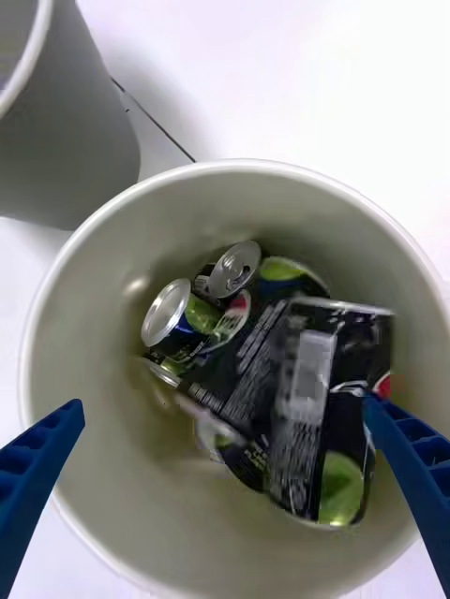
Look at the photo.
<question>quick check: the point at (292, 461) or the point at (292, 237) closer to cam?</question>
<answer>The point at (292, 461).</answer>
<question>Along the viewing direction, how far away is the point at (270, 135)?</question>
<answer>Around 0.399 meters.</answer>
<question>Tell me how far into the scene the point at (87, 577) sits, measured from the camera.</question>
<answer>Around 0.390 meters.</answer>
